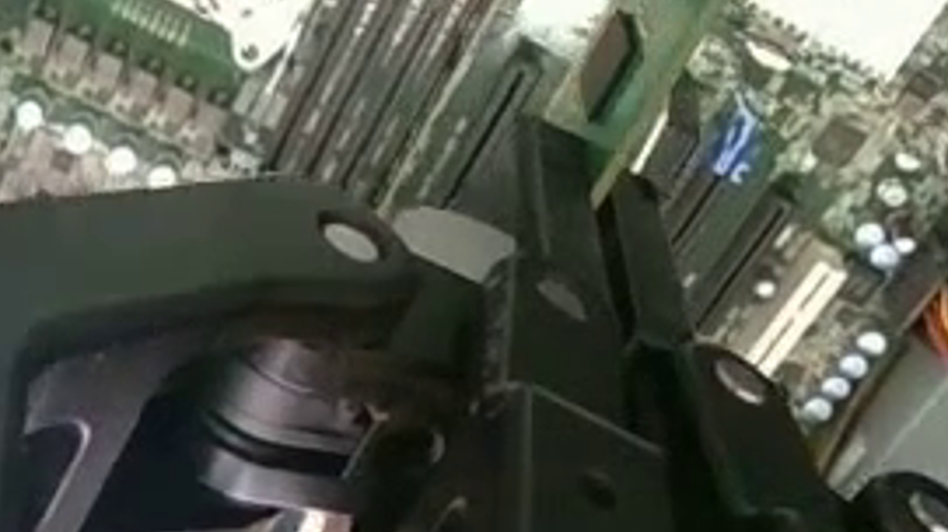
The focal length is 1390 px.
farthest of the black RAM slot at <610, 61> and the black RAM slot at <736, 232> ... the black RAM slot at <736, 232>
